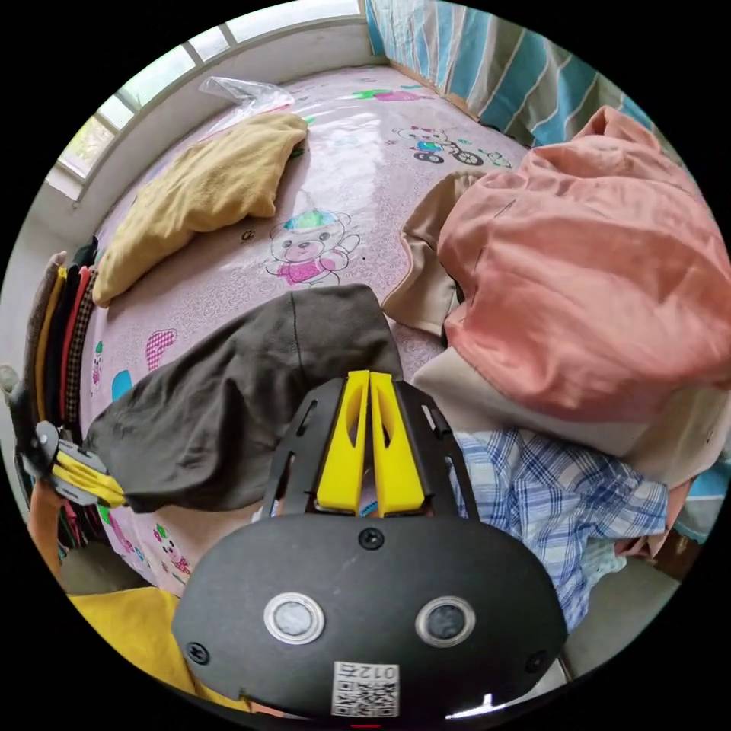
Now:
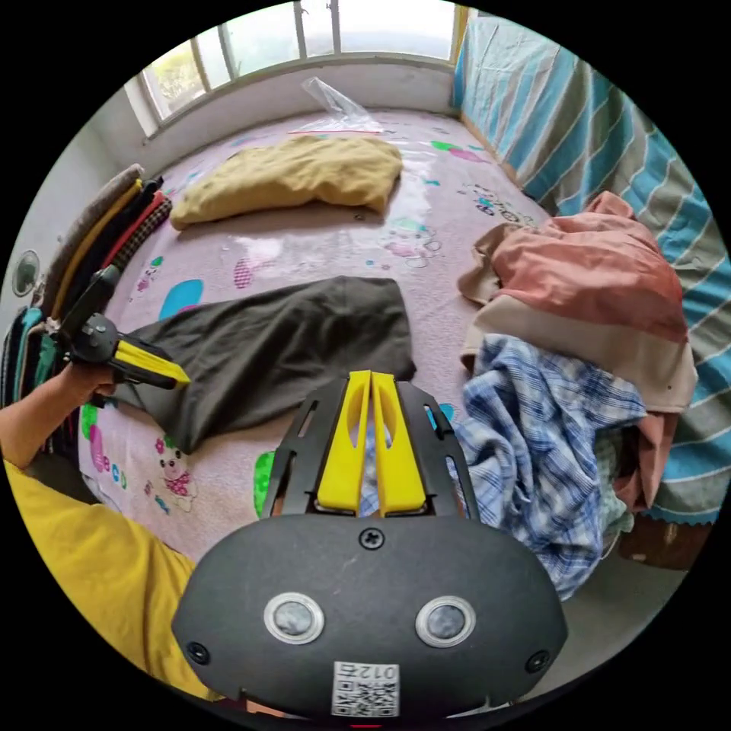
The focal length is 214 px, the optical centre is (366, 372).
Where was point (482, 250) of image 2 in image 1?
[420, 235]
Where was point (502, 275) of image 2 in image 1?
[458, 279]
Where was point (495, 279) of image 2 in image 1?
[449, 281]
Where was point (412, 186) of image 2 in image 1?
[320, 157]
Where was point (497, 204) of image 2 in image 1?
[447, 145]
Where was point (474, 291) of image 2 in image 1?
[417, 312]
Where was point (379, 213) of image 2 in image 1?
[270, 219]
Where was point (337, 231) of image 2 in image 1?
[221, 269]
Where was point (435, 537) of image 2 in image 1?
on the gripper
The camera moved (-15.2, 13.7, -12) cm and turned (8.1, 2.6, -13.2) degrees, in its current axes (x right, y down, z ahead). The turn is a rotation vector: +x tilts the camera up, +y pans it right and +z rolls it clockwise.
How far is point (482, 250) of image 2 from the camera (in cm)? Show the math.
Same point in image 1: (420, 235)
Lens distortion: too large to triangulate
Estimated depth ≈ 35.7 cm
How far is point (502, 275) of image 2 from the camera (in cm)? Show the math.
Same point in image 1: (458, 279)
Lens distortion: too large to triangulate
Estimated depth ≈ 32.5 cm
